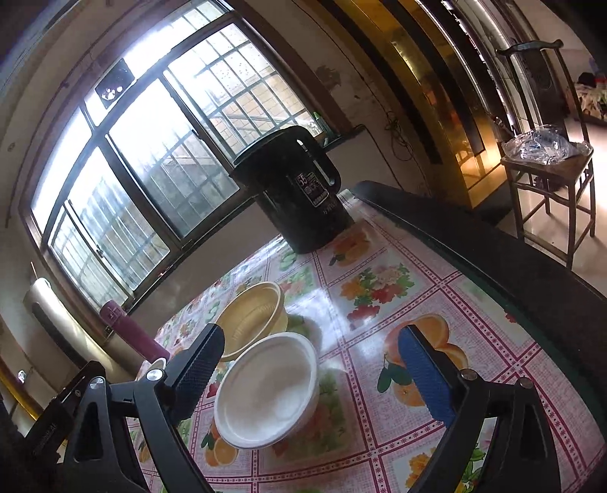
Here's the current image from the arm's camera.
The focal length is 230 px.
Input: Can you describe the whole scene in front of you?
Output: My gripper is over a table covered with a patterned tablecloth, where two bowls, a black kettle-like container and a purple bottle-like object stand. A large window with bars lets in bright light on the left. On the right, a chair with crumpled clear plastic on its seat stands on a pale floor.
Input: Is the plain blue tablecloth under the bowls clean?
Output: The tablecloth isn't plain blue; it's patterned with fruit and flowers.
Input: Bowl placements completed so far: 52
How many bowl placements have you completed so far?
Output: 52 placements
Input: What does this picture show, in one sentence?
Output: It shows two bowls and a black kettle-like container on a table with a fruit-and-flower tablecloth, next to a large barred window.
Input: Let me know whether the white bowl near (266, 391) is farther from the camera than 18 centimeters. Yes or no?
Output: yes
